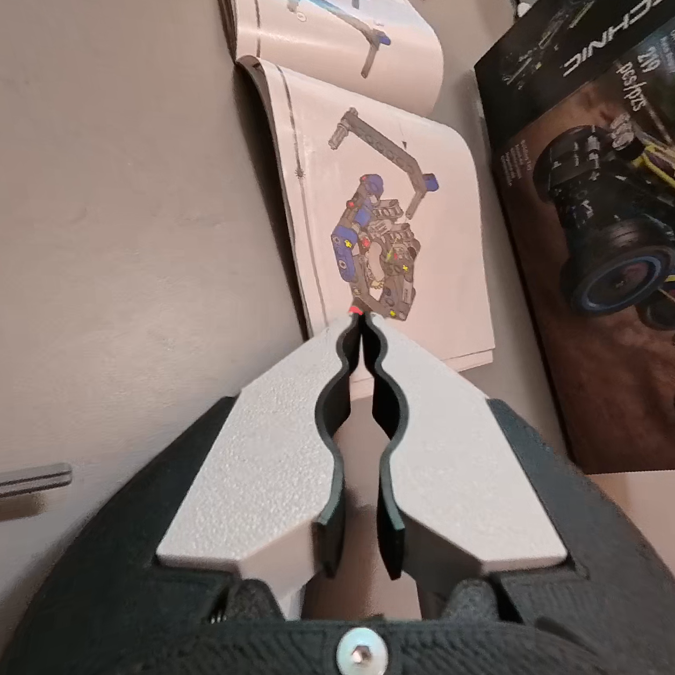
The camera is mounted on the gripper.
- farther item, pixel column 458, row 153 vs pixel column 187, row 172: pixel column 458, row 153
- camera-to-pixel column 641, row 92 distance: 193mm
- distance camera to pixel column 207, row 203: 146mm
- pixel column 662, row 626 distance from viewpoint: 52mm
